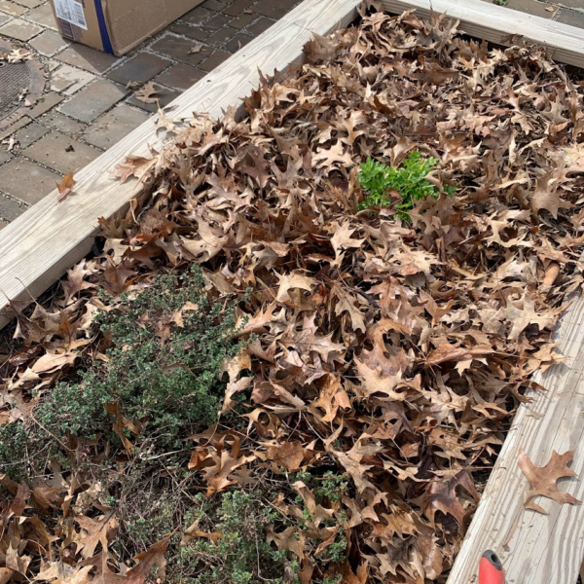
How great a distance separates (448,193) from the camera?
105 inches

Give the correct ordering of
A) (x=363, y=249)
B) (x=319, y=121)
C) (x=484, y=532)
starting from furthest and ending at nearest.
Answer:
1. (x=319, y=121)
2. (x=363, y=249)
3. (x=484, y=532)

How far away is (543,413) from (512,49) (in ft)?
7.91

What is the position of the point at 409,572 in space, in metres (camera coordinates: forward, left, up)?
(1.85, -0.36, -0.86)

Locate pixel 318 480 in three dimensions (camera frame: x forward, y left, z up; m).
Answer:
(1.98, -0.09, -0.62)

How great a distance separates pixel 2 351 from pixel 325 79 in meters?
2.15

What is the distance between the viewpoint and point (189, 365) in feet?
7.08

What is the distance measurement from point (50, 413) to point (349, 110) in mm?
2081

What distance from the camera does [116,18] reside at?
422 cm

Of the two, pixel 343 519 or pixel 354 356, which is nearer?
pixel 343 519

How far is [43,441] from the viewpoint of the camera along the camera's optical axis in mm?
2057

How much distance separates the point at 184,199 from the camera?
276 cm

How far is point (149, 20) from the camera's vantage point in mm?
4523

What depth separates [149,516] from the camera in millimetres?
1932

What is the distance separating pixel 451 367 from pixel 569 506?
0.61 metres

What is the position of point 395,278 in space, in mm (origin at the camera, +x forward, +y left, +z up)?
(2439, -418, 53)

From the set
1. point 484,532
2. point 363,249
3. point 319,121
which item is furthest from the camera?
point 319,121

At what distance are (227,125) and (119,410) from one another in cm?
153

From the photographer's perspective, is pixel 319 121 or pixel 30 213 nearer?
pixel 30 213

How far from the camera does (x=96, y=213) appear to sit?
8.39 ft

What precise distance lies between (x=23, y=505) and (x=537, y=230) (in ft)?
7.51

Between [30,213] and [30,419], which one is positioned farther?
[30,213]

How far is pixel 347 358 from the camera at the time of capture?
2.28m
